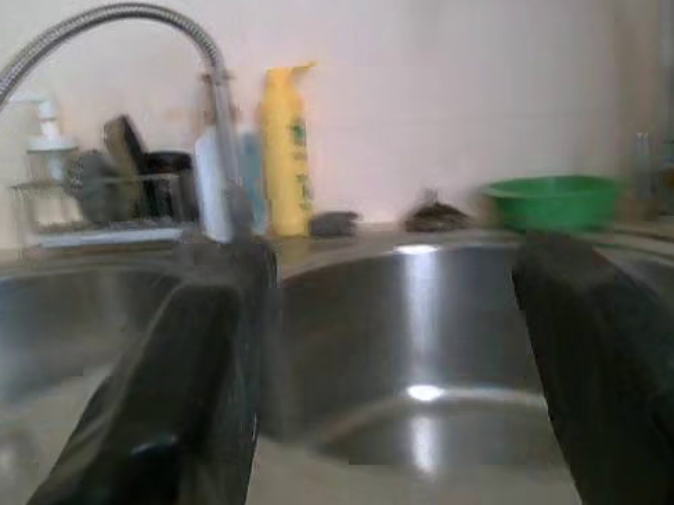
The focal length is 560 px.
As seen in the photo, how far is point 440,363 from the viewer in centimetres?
54.1

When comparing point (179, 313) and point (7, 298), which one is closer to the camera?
point (179, 313)

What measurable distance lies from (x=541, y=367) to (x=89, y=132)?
0.69m

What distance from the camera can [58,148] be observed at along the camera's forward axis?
634 millimetres

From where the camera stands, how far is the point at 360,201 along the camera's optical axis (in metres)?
0.65

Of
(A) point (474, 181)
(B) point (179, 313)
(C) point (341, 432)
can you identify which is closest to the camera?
(B) point (179, 313)

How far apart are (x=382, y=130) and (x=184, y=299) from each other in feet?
1.92

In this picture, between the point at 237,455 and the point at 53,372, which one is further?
the point at 53,372

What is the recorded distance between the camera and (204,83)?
646 millimetres

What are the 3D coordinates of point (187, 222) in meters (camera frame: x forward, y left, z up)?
(0.625, 0.166, 0.034)

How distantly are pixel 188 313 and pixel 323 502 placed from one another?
0.462 ft

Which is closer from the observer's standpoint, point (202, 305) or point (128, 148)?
point (202, 305)

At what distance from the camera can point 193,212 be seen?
2.058 ft

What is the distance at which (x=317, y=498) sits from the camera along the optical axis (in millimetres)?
190

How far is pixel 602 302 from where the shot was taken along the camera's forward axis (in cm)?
7.0

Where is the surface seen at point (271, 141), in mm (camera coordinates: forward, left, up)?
(607, 71, 121)

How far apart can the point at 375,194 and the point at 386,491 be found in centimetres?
48.4

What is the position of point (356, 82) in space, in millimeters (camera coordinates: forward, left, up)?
(625, -22, 194)

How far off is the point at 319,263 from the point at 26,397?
1.057 ft

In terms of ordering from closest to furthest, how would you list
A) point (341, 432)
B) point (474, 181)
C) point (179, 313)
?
point (179, 313)
point (341, 432)
point (474, 181)

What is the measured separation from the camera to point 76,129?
671 mm

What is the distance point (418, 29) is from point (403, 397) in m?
0.39

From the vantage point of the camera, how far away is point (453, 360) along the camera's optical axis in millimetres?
539
